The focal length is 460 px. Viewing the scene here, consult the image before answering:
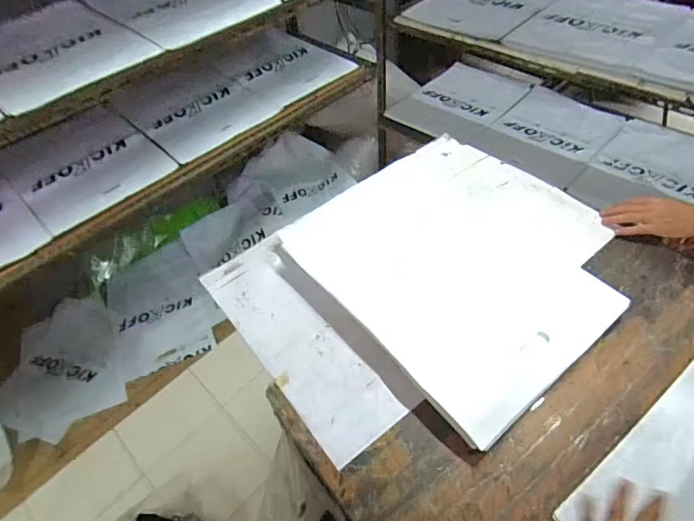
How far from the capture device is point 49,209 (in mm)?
1361

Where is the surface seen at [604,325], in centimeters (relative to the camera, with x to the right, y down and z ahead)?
(42.2, 10.6, 74.6)

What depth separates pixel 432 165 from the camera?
109.6cm

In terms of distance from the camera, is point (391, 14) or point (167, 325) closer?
point (391, 14)

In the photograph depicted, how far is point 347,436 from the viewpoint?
68.0 cm

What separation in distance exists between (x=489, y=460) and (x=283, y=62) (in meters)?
1.582

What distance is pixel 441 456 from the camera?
65.3 centimetres

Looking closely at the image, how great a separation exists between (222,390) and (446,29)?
1468 mm

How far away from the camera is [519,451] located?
65.2cm

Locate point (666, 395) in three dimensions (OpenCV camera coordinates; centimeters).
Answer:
(47.8, 20.3, 68.3)

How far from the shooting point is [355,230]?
3.279 ft

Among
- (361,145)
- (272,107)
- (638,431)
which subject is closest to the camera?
(638,431)

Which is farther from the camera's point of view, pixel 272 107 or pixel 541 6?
pixel 272 107

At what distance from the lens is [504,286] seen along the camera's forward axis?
81.2 cm

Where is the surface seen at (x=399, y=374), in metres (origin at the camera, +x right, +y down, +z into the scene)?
(0.083, 0.182, 0.728)

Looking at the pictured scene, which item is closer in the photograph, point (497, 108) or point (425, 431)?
point (425, 431)

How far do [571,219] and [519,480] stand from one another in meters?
0.532

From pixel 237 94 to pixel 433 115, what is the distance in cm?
77.2

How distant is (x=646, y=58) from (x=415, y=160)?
74.7cm

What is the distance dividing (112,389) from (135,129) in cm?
96.5

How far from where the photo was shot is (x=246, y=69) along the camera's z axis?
167.8cm

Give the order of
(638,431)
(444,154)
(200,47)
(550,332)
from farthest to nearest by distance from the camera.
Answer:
(200,47)
(444,154)
(550,332)
(638,431)

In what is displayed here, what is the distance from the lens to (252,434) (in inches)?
60.92
